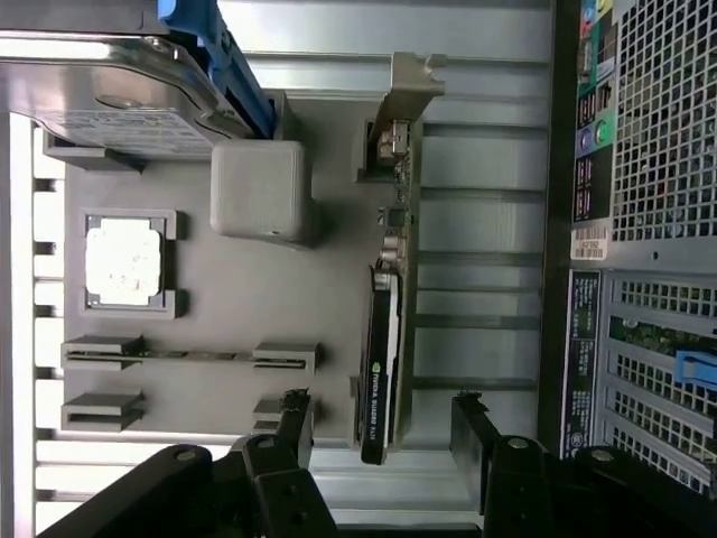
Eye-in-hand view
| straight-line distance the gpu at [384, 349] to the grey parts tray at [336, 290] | 82 millimetres |
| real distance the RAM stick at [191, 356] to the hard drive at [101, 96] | 150 millimetres |
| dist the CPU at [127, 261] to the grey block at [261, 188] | 166 millimetres |
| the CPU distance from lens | 256 millimetres |
